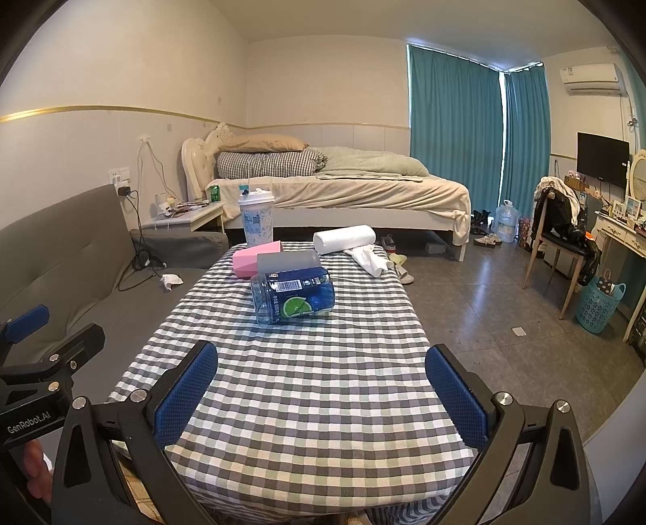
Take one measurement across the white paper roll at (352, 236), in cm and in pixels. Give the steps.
Actual size ≈ 15.1 cm
Edges: (313, 245), (375, 232)
Apparent size = √((375 - 313)² + (245 - 232)²) = 63 px
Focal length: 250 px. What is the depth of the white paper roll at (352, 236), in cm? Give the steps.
Distance = focal length · actual size / apparent size = 250 · 15.1 / 63 = 59.9 cm
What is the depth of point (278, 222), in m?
1.698
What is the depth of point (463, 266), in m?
1.690
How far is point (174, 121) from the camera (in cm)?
132.2
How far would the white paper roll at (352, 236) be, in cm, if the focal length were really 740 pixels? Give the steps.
Distance = focal length · actual size / apparent size = 740 · 15.1 / 63 = 177.4 cm
